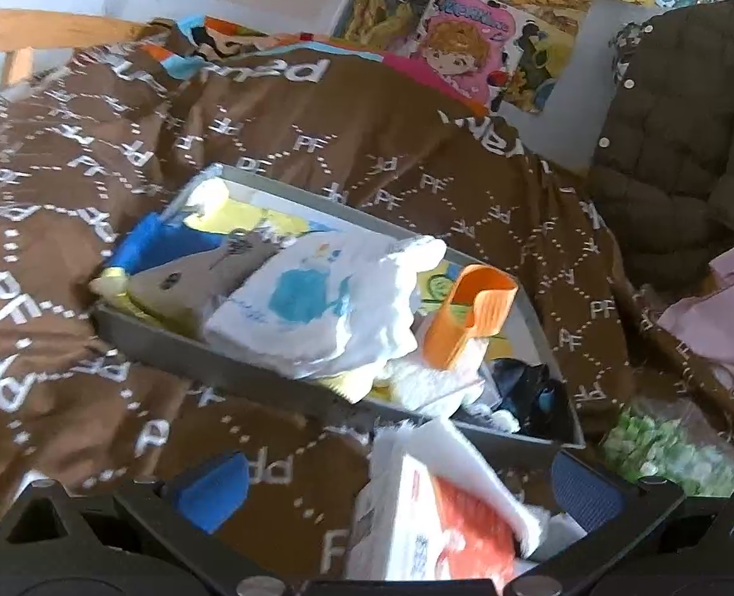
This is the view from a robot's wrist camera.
[INFO] measured depth of the grey tray @ column 244, row 371 (cm): 26.8
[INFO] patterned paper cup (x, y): No patterned paper cup in this image
